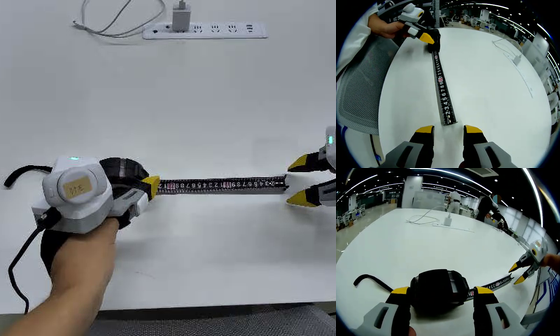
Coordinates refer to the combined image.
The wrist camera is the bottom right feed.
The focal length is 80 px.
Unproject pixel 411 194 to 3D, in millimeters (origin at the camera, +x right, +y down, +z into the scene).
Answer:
(-1968, -3214, 3050)

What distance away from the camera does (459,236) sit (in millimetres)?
392

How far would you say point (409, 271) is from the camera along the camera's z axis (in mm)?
165

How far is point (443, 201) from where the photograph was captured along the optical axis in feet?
3.076

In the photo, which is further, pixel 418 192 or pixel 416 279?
pixel 418 192

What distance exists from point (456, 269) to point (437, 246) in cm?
10.9

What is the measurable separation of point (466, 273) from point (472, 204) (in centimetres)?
689.0

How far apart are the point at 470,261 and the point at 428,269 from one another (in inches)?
5.49

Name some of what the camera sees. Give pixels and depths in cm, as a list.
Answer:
- black tape measure case (436, 290): 6.9 cm

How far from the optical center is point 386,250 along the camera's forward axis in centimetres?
18.8

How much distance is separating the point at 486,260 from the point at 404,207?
16.140 feet

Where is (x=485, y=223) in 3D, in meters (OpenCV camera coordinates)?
(0.659, -0.490, 1.168)

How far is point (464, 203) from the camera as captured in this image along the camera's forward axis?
5462mm

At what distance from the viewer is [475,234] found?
0.493 meters

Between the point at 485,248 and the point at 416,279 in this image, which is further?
the point at 485,248

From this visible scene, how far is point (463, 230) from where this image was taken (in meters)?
0.490

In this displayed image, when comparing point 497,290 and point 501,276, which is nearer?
point 497,290

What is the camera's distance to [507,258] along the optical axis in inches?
14.44
